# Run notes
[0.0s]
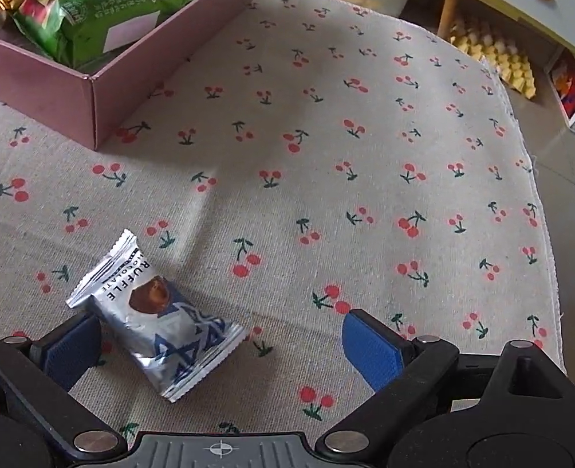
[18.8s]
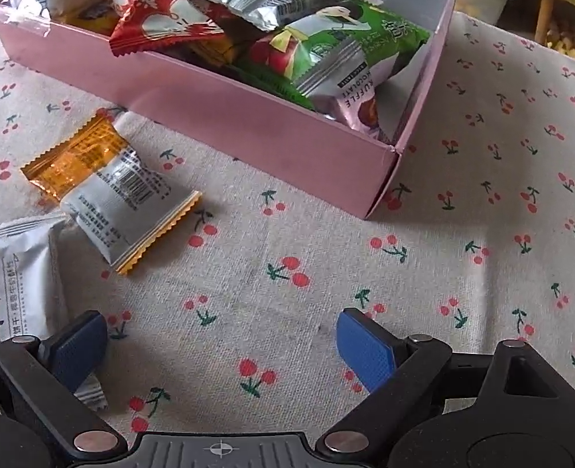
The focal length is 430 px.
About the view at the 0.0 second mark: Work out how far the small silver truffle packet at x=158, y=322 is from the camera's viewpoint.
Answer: 13.4 cm
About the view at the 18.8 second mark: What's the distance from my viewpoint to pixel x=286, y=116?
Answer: 16.3 cm
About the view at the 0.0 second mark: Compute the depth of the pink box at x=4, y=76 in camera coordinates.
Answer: 16.8 cm
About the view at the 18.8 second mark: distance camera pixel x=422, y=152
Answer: 21.9 cm
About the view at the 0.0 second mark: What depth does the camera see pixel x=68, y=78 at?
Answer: 15.5 cm
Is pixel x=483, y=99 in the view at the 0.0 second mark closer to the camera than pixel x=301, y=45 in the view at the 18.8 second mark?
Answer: no
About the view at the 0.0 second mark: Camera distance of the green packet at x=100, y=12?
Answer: 18.9 cm
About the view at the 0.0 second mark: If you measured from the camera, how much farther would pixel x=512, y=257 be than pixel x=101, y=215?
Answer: 4.0 cm
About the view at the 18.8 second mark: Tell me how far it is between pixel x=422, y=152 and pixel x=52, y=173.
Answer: 18.6 cm
